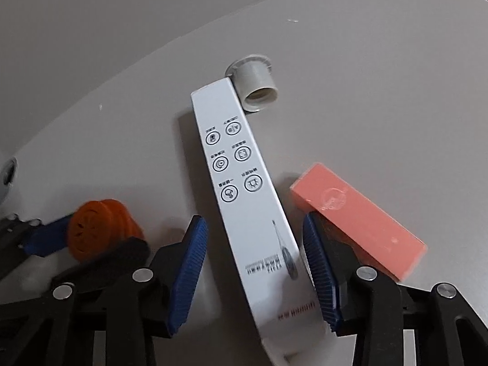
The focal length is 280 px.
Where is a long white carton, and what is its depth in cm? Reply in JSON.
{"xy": [241, 191], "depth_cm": 12.0}
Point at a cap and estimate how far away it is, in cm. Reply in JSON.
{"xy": [103, 226], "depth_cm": 12.1}
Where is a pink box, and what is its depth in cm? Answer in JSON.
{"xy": [357, 218], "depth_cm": 10.8}
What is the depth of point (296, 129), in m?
0.163
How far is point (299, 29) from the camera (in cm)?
21.4
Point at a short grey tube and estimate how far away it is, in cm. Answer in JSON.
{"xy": [256, 83], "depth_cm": 15.9}
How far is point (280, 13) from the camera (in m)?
0.234
